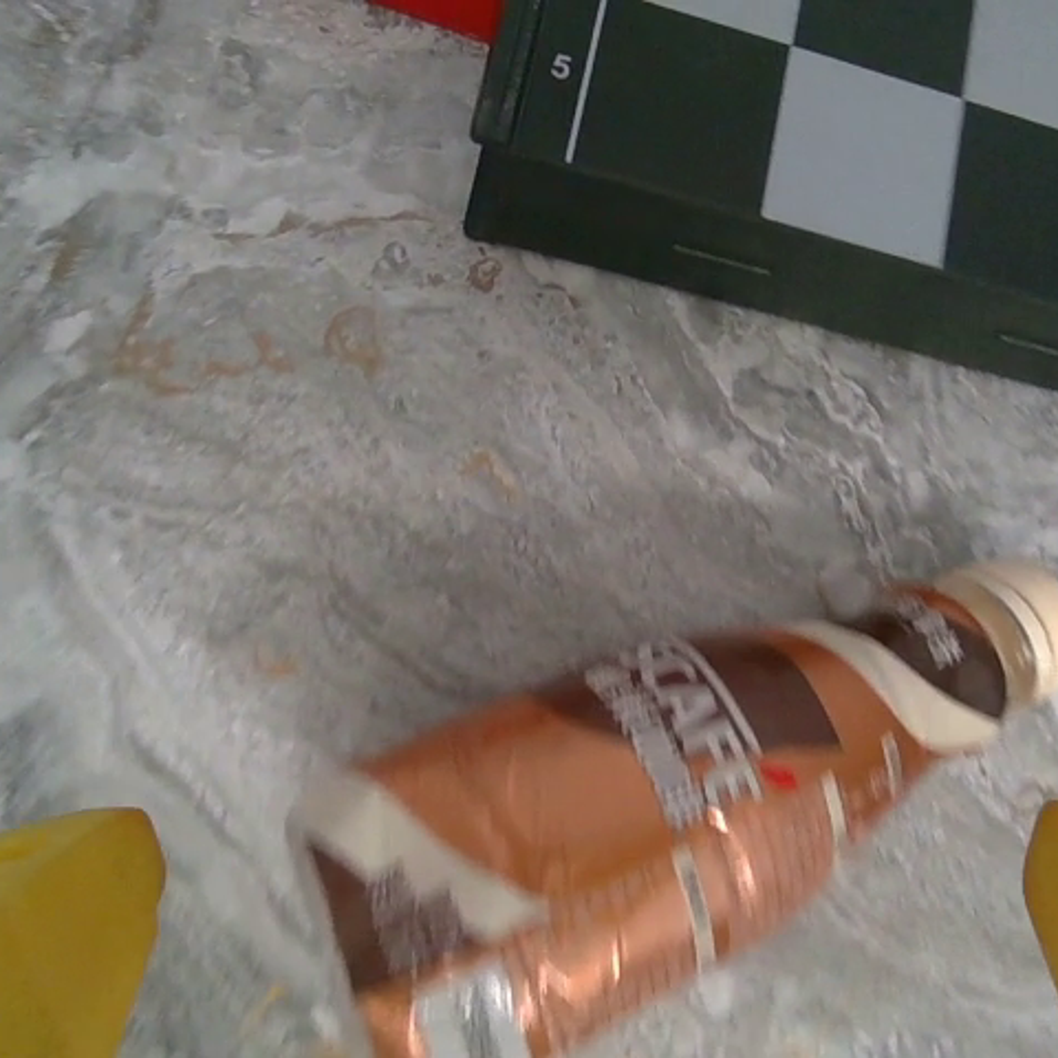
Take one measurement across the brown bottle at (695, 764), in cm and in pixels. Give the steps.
True span ≈ 5.2 cm
Opposite edges: (646, 646), (766, 933)
Span in pixels = √((766 - 646)² + (933 - 646)²) = 311 px
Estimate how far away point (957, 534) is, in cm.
21.5
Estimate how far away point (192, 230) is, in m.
0.194
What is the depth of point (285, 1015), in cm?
17.6
